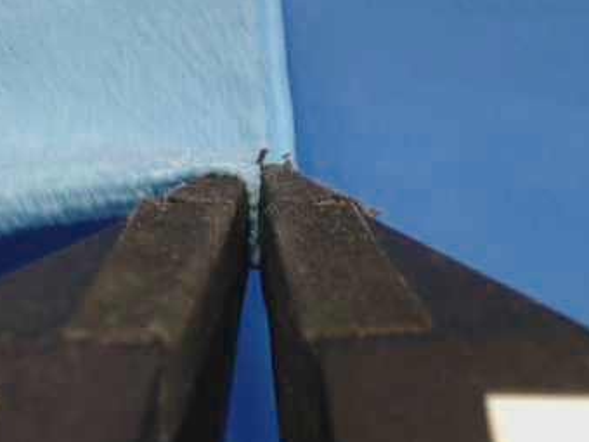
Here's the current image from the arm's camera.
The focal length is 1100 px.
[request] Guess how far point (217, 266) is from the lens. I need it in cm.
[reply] 12.0 cm
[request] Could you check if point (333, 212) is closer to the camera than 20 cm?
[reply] yes
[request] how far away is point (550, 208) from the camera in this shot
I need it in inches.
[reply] 7.9 in
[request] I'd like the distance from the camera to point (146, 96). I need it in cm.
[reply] 18.3 cm
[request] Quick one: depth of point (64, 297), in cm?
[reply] 10.2 cm
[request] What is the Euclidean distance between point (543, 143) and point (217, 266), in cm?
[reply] 10.0 cm
